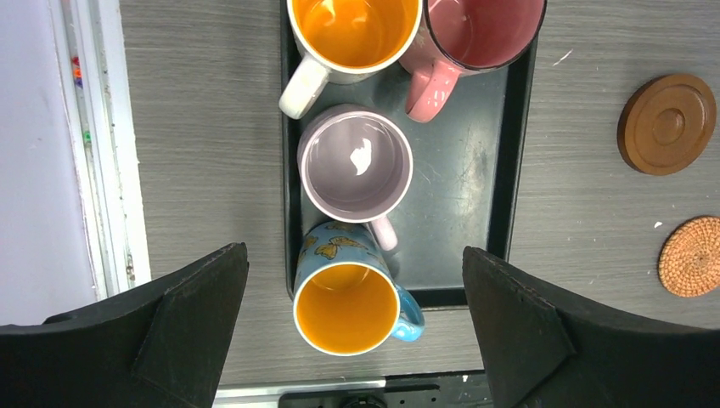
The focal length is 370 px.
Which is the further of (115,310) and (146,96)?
(146,96)

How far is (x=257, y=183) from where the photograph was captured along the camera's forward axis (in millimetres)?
375

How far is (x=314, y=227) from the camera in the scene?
0.392 m

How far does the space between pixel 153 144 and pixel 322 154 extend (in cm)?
16.3

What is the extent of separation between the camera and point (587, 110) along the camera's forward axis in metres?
0.397

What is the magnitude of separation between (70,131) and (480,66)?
40.7 centimetres

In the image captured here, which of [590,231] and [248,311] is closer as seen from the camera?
[248,311]

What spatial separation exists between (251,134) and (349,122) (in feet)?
0.318

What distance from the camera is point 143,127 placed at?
348 millimetres

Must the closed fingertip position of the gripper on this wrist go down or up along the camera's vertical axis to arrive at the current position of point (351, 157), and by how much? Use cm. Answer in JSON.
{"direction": "up", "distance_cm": 6.7}

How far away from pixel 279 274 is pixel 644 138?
16.95 inches

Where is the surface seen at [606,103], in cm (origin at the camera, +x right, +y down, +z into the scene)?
(27.0, -11.3, 39.7)

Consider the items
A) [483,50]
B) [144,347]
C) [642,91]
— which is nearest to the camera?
[144,347]

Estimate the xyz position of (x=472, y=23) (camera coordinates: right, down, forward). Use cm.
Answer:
(10.5, -17.0, 34.0)

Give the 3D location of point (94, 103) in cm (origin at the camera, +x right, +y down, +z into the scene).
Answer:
(-26.5, -10.3, 36.3)

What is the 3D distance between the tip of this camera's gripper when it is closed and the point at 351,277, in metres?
0.230

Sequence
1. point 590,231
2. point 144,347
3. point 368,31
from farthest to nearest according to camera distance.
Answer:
point 590,231
point 368,31
point 144,347

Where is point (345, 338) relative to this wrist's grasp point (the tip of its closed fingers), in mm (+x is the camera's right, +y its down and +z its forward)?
(-9, 95, 163)

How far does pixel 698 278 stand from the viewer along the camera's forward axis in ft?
1.525

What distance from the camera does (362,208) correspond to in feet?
1.098

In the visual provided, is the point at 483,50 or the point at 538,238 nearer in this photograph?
the point at 483,50

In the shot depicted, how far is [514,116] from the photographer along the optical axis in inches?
14.74

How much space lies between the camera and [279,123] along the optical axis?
14.27 inches

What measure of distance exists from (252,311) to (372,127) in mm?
240

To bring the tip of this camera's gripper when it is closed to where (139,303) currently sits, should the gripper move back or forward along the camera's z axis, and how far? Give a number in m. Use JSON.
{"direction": "back", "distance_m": 0.066}

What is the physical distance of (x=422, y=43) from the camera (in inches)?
10.46

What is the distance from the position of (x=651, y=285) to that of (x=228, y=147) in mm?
539
